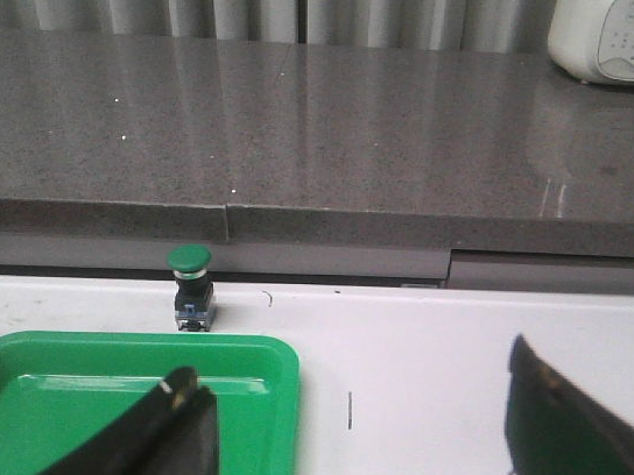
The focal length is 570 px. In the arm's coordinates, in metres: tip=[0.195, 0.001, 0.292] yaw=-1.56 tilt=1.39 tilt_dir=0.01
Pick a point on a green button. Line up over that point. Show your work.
Green button: at (190, 285)
Spot straight below the gripper: below the image
Error right in the image: about -0.143 m
Error up in the image: about 0.337 m
Image right, in the arm's axes = (cos(yaw), sin(yaw)) = (cos(-1.56), sin(-1.56)) = (0.011, -1.000)
Image up, in the arm's axes = (-sin(yaw), cos(yaw)) = (1.000, 0.011)
Move = error right * image right + error up * image up = -0.143 * (0.011, -1.000) + 0.337 * (1.000, 0.011) = (0.335, 0.147) m
New position = tip + move = (0.195, 0.001) + (0.335, 0.147) = (0.530, 0.148) m
Distance to move = sqrt(0.335^2 + 0.147^2) = 0.366 m
Lined up before moving (within 0.02 m)? 0.366 >= 0.02, so no
